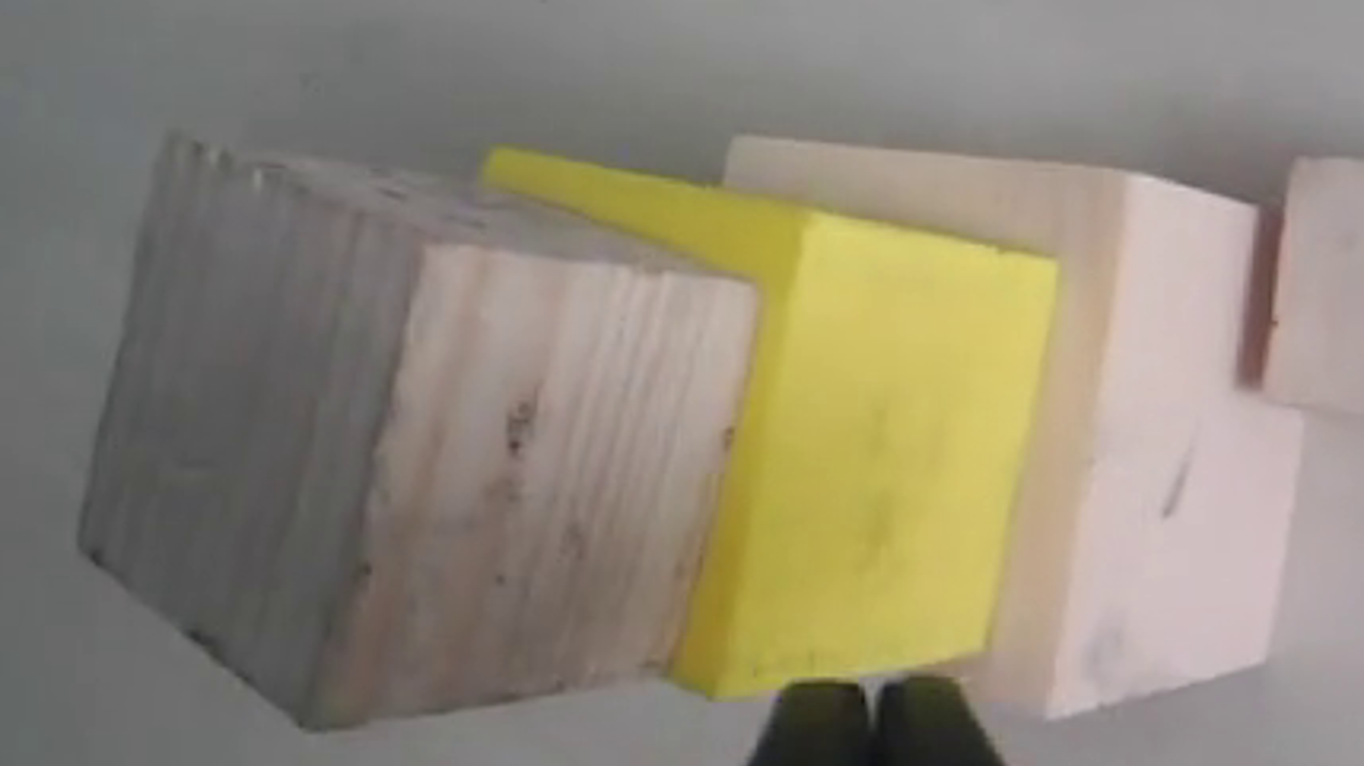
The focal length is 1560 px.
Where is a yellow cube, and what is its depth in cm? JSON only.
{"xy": [853, 557], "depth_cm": 20.0}
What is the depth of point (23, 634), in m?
0.589
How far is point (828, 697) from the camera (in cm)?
11.3
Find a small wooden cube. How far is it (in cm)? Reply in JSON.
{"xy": [424, 414], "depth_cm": 15.1}
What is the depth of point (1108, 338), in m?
0.219
